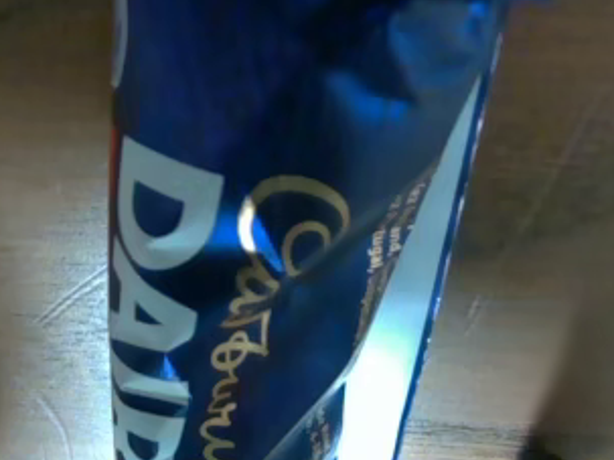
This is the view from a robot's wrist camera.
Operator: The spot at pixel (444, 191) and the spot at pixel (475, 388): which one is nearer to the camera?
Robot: the spot at pixel (444, 191)
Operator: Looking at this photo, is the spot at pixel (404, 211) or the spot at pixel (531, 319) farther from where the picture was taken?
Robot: the spot at pixel (531, 319)
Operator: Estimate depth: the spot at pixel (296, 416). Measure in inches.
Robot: about 2.7 inches
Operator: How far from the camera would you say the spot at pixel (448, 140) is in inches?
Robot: about 2.5 inches
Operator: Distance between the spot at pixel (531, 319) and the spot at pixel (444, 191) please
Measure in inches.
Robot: about 1.0 inches
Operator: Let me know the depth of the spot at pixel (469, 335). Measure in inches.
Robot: about 3.4 inches
